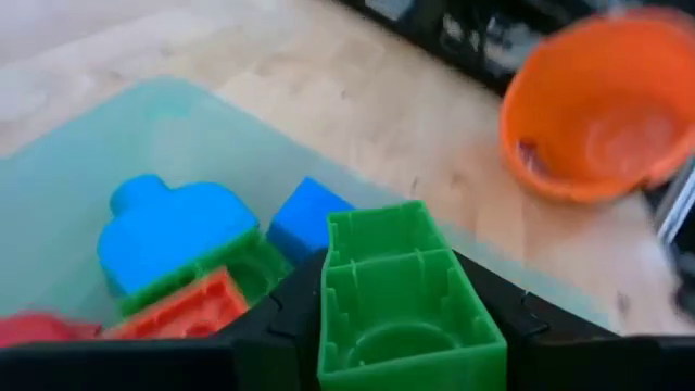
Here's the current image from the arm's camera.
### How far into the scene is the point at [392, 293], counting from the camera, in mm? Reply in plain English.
The point at [392, 293] lies at roughly 82 mm from the camera.

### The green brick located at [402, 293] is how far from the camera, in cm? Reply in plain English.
From the viewpoint of this photo, the green brick located at [402, 293] is 8.2 cm away.

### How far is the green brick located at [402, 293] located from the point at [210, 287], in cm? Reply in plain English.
The direct distance between the green brick located at [402, 293] and the point at [210, 287] works out to 7.1 cm.

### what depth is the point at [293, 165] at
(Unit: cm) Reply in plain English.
Seen from the camera, the point at [293, 165] lies at a depth of 25.4 cm.

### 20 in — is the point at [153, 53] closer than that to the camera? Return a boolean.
true

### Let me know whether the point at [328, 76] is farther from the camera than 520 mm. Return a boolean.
false

